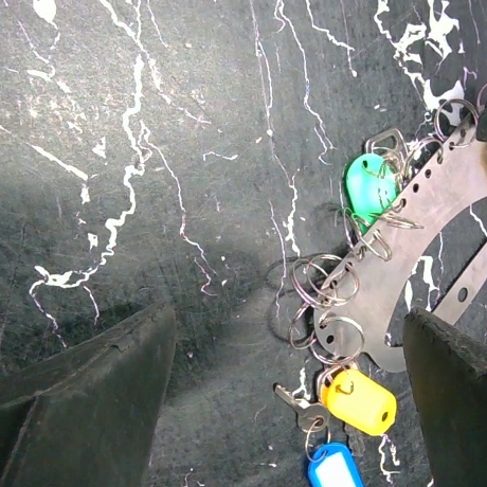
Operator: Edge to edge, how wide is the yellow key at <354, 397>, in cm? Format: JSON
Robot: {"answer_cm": 2.2}
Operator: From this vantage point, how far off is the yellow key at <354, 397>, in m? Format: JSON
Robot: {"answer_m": 0.206}
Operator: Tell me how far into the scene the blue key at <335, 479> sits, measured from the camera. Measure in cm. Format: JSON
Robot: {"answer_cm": 20.9}
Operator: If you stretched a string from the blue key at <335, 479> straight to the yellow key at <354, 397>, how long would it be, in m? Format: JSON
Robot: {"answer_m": 0.039}
